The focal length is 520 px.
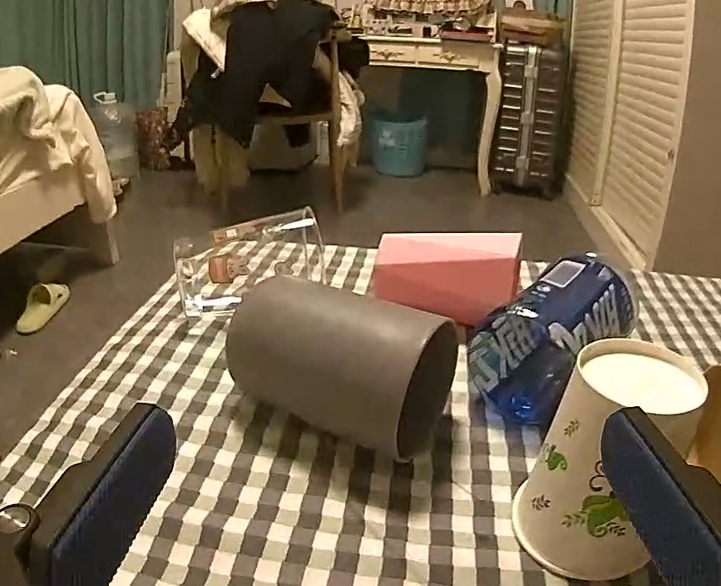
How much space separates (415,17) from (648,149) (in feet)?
4.599

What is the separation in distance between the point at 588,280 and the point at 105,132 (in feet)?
8.734

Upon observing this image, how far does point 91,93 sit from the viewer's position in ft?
9.825

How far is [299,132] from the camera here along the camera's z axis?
232.7 cm

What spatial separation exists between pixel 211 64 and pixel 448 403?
1664mm

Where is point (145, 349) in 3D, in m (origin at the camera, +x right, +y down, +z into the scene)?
(-0.137, 0.037, 0.311)

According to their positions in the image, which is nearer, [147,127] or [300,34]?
[300,34]

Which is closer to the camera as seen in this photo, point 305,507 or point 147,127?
point 305,507

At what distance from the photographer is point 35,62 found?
2648 millimetres

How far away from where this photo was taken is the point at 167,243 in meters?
1.767

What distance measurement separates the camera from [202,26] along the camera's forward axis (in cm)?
158.5

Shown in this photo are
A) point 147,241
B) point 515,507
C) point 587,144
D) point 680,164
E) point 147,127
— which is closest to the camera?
point 515,507

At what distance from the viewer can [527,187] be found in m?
2.338

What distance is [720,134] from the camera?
1.029m

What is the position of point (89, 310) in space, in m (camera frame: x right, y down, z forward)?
(-0.775, 0.058, 1.343)

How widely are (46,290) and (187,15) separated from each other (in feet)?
6.940

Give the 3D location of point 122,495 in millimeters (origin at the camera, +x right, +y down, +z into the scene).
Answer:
(-44, 38, 84)

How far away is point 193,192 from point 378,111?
3.421ft

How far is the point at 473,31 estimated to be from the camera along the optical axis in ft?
6.814

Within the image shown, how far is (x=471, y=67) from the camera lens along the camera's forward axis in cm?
209.6

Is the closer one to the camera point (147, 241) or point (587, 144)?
point (147, 241)

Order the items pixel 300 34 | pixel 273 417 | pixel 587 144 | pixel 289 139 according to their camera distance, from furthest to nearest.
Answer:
pixel 289 139, pixel 587 144, pixel 300 34, pixel 273 417

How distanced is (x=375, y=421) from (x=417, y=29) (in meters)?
2.333
